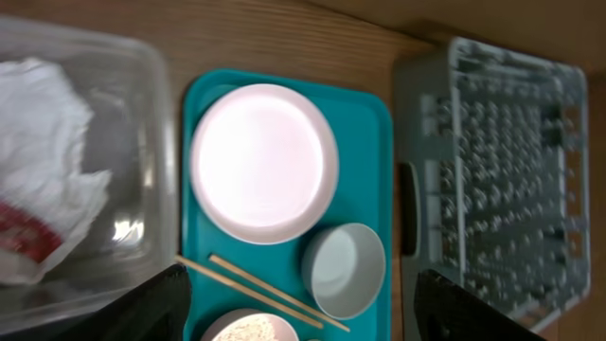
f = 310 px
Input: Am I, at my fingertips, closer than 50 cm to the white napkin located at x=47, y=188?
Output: yep
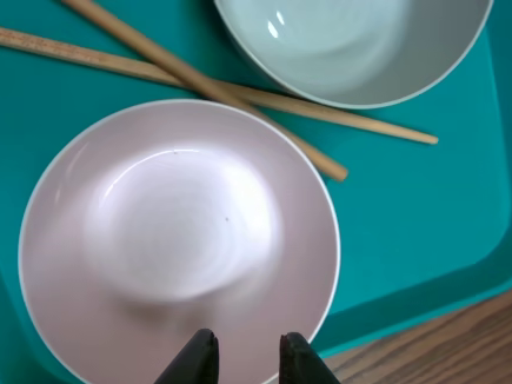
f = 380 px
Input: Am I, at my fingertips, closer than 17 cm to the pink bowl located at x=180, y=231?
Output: yep
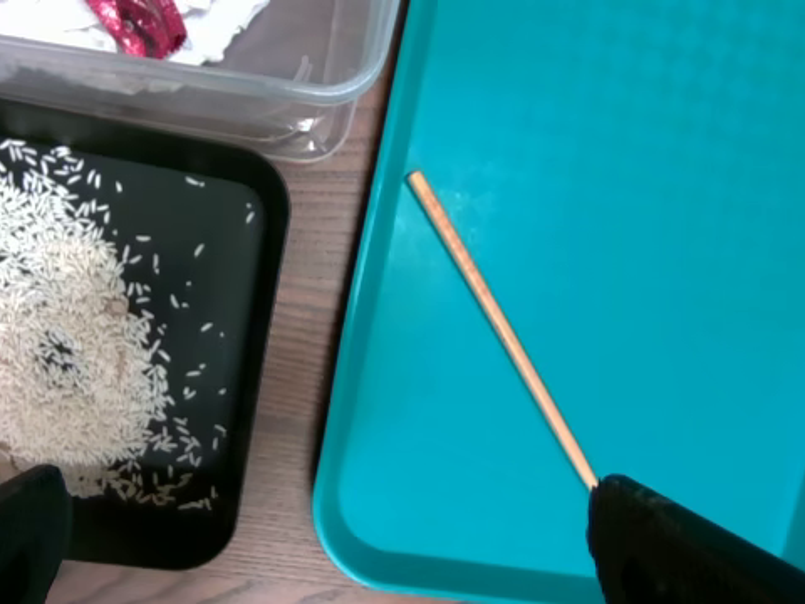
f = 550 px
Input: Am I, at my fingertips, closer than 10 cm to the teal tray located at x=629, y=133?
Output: nope
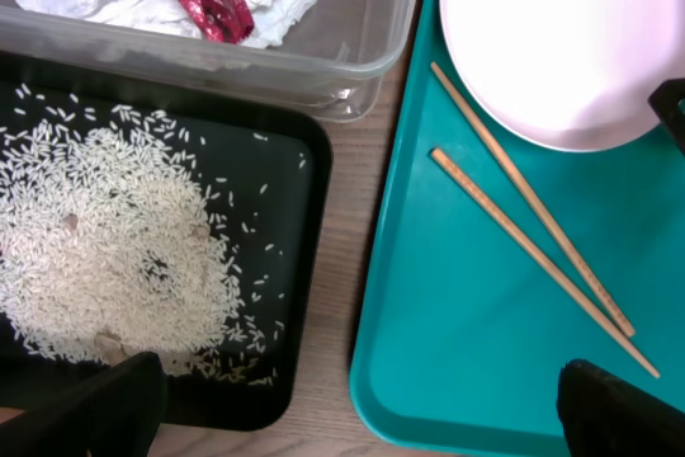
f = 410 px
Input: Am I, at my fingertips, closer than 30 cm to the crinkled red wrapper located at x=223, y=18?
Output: yep
